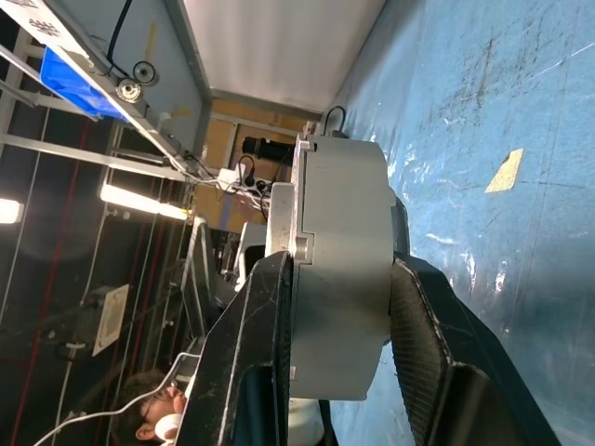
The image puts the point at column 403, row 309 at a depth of 81 mm.
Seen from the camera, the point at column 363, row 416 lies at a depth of 360 mm.
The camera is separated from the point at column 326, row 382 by 103 mm.
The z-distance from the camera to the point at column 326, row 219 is 93 mm.
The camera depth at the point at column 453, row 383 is 62 mm.
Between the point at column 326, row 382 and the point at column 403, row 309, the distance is 37 mm.
